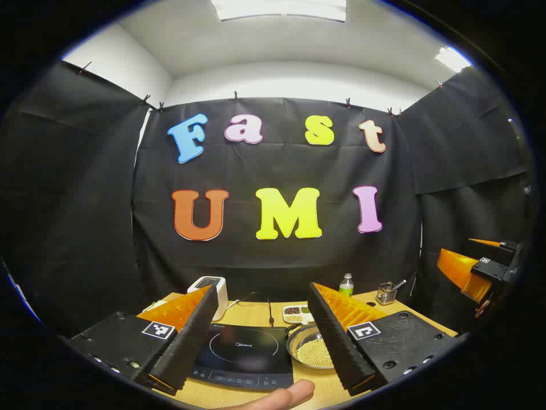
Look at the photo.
How far away does pixel (286, 259) sit from the point where this was shot? Roughly is fine.
Answer: 35 in.
What's the distance from my viewpoint to the white toaster near (222, 296)? Roughly is fine.
Answer: 25 in.
Report the point-to-point distance between the white toaster near (222, 296) and the spoon near (401, 284). Roughly is fine.
Answer: 30 in.
If I'm looking through this camera, how far away is the spoon near (401, 284)? Roughly is fine.
Answer: 22 in.
Give the depth of pixel (394, 189) relative to the camera. Roughly is fine.
Answer: 37 in.
Find the distance between pixel (210, 117) and the camera. Roughly is fine.
Answer: 39 in.
Is pixel (285, 293) farther from the camera than pixel (309, 155)?
Answer: No.
